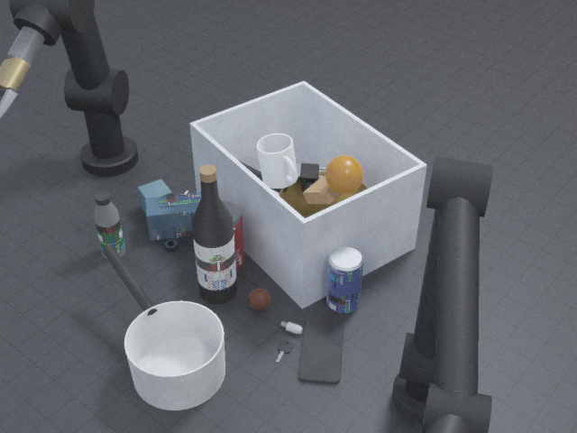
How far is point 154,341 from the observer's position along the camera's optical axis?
1390 mm

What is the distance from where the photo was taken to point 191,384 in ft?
4.109

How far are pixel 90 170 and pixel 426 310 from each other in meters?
0.966

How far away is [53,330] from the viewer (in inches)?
56.19

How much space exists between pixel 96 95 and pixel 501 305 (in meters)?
0.976

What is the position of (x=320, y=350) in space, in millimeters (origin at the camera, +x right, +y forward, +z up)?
(59, 1379, -246)

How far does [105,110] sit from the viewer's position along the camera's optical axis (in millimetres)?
1692

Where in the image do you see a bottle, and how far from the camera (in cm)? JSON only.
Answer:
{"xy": [214, 243], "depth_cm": 137.5}

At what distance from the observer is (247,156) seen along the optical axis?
1.718 meters

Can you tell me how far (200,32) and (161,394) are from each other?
1.425 metres

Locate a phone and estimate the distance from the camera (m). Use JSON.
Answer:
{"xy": [322, 350], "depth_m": 1.379}

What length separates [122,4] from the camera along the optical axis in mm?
2539

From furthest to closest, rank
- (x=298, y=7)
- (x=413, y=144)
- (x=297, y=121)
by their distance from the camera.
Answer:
(x=298, y=7) > (x=413, y=144) > (x=297, y=121)

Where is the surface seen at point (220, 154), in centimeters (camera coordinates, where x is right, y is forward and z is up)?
(-13.7, 151.0, 12.4)

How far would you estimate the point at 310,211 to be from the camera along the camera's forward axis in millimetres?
1676

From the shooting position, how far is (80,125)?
77.54 inches

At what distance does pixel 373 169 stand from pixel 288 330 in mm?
409

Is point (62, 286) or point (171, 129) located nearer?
point (62, 286)

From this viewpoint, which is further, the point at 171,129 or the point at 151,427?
the point at 171,129
